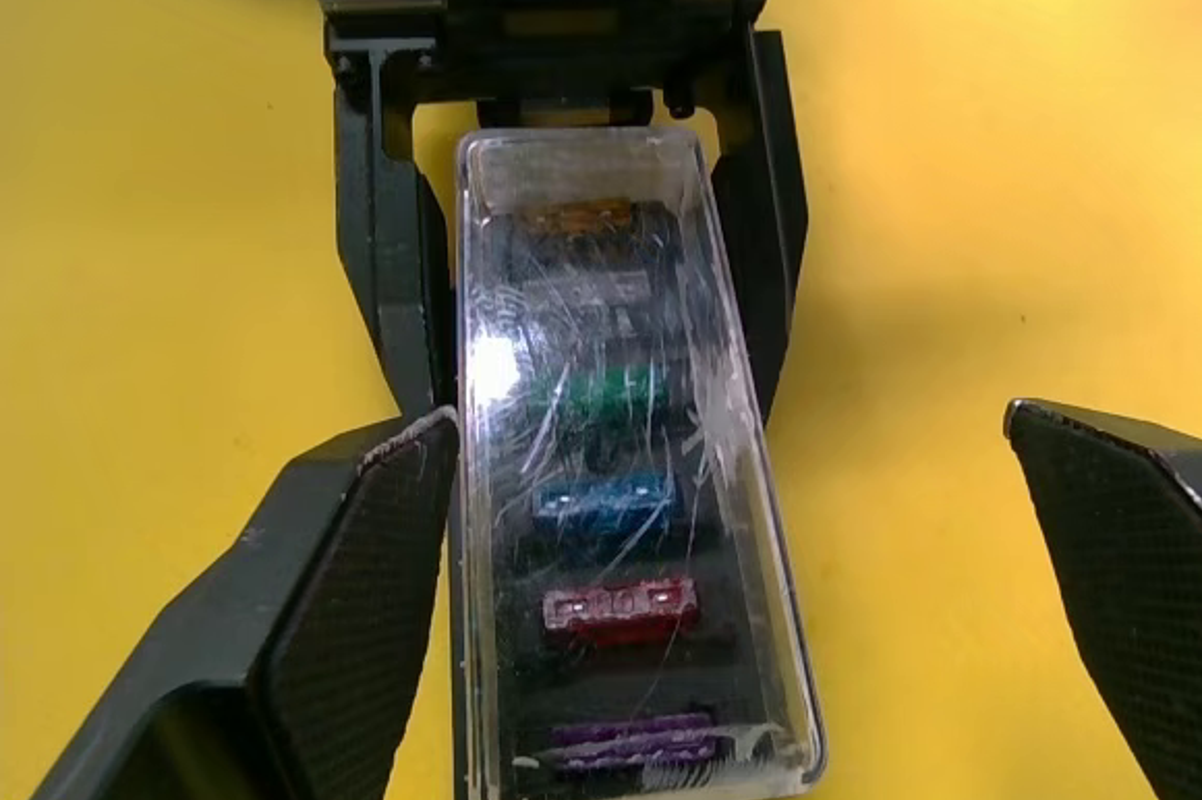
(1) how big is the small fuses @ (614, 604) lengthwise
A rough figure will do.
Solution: 2 cm
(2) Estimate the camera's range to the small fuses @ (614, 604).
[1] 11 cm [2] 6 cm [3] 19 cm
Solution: 1
